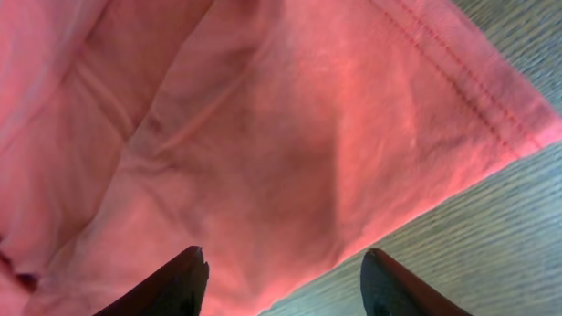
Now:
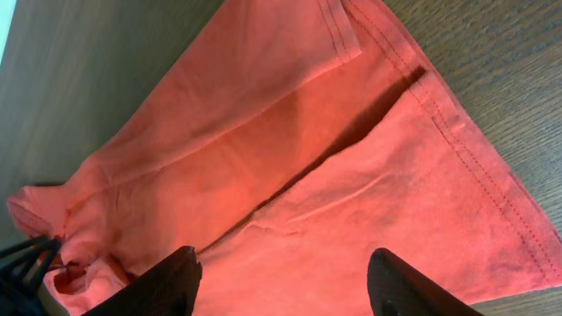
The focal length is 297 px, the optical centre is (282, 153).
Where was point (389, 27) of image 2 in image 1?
out of view
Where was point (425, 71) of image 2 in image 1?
out of view
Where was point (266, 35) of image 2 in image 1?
out of view
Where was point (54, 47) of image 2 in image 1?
out of view
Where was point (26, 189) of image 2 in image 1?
out of view
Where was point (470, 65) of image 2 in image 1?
out of view
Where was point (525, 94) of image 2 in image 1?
out of view
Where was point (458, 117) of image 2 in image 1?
out of view
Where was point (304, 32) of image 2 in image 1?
out of view
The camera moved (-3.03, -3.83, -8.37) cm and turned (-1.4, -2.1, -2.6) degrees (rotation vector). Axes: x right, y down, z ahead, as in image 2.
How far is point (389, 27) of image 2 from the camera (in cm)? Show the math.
In image 1: out of view, so can't triangulate
Estimated depth ≈ 18.8 cm
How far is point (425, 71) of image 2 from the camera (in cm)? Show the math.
In image 1: out of view, so can't triangulate
Estimated depth ≈ 18.3 cm
